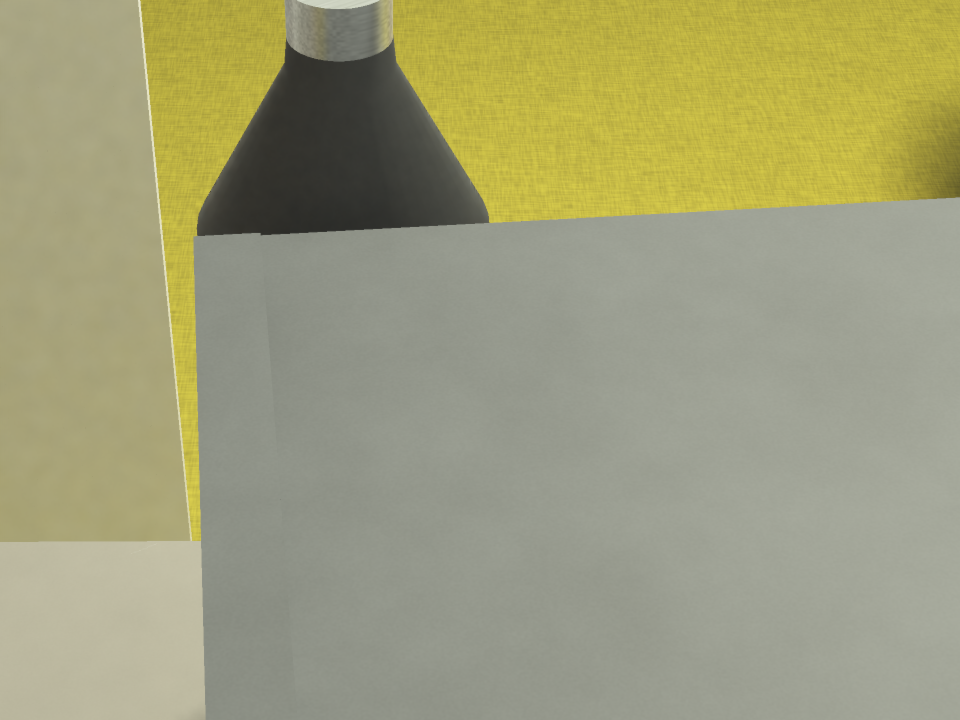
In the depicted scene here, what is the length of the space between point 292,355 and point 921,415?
0.502 ft

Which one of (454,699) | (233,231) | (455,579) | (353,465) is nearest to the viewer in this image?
(454,699)

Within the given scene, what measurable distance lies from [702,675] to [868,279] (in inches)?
5.95

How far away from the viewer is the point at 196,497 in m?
2.085

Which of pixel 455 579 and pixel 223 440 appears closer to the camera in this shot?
pixel 455 579

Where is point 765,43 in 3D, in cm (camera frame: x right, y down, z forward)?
(45.9, -50.9, 296.4)

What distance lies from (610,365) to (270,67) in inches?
97.44

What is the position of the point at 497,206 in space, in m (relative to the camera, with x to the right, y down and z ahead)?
(0.024, -0.214, 2.570)

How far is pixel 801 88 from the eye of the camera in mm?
2853

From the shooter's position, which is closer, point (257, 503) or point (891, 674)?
point (891, 674)

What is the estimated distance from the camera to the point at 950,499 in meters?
0.418

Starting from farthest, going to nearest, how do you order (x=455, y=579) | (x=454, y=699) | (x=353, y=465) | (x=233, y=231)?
1. (x=233, y=231)
2. (x=353, y=465)
3. (x=455, y=579)
4. (x=454, y=699)

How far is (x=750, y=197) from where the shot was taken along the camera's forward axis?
2.606 m

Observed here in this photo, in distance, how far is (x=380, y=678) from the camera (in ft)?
1.218

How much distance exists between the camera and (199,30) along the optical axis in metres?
2.947

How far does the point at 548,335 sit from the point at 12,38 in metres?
1.034

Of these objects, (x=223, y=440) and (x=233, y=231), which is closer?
(x=223, y=440)

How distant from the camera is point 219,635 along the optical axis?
37.9cm

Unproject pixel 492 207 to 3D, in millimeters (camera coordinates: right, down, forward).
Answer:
(17, -213, 2568)

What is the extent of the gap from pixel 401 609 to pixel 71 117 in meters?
1.126

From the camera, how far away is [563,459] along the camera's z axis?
1.395 ft

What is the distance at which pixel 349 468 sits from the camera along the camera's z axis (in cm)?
42.1

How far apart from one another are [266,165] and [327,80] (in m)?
0.032
